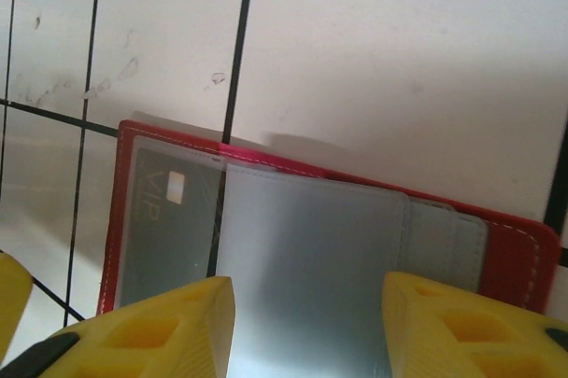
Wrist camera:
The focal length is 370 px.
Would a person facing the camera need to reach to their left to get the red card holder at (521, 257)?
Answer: Yes.
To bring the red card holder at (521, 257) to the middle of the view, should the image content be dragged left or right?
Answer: Left.
